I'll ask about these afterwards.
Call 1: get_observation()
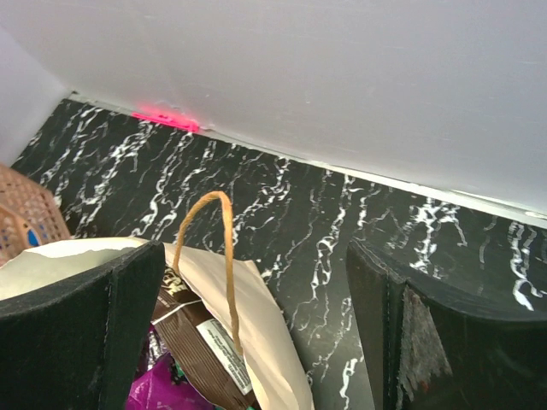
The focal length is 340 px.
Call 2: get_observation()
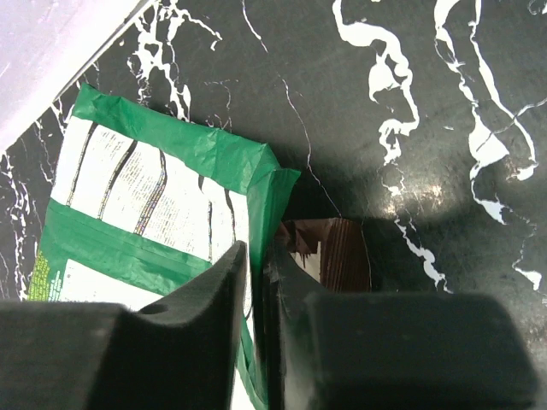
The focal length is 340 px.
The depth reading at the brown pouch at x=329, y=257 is 16.5 cm.
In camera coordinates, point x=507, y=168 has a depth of 15.1 cm.
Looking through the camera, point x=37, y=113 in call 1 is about 78.2 cm away.
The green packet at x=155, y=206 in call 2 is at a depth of 21.8 cm.
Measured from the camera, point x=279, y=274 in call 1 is 53.2 cm away.
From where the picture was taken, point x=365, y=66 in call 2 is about 18.0 cm away.
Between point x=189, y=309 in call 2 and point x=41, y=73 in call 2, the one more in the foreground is point x=189, y=309 in call 2.
